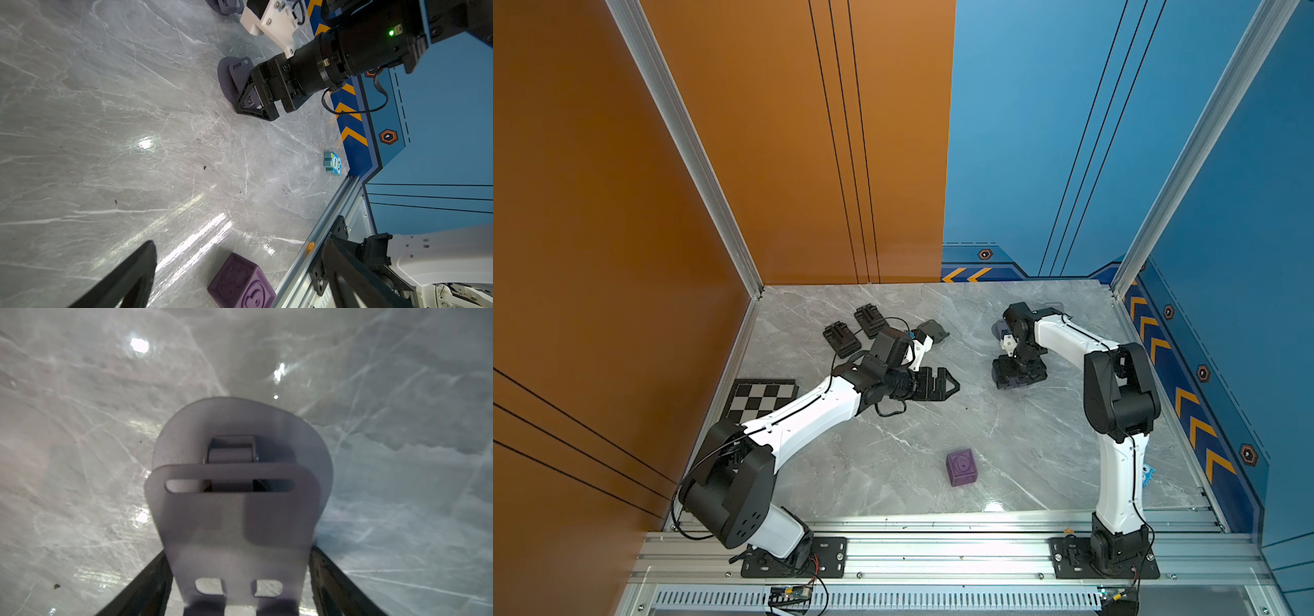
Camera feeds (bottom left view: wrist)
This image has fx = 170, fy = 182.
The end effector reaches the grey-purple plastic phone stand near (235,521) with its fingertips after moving 0.003 m to the left, 0.040 m up and 0.015 m back.
